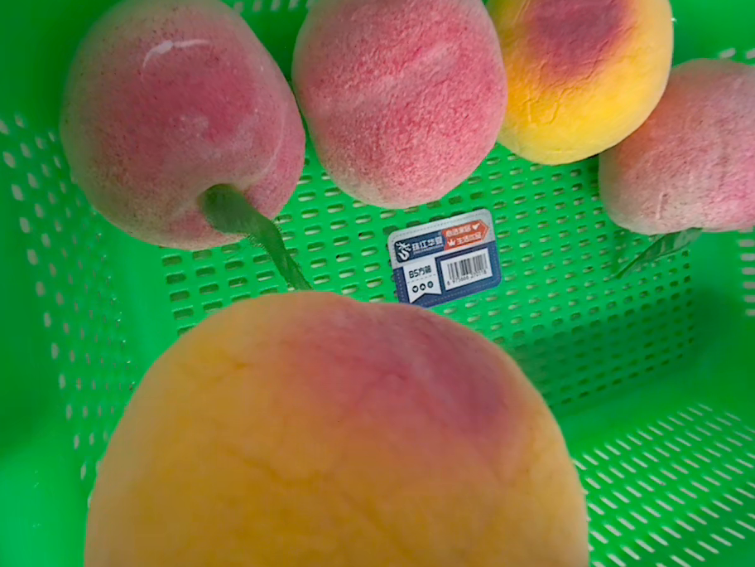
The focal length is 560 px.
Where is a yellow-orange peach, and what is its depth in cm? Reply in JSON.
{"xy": [334, 546], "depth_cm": 6.6}
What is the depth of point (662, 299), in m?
0.298
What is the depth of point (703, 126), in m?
0.219
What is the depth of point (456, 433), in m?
0.072
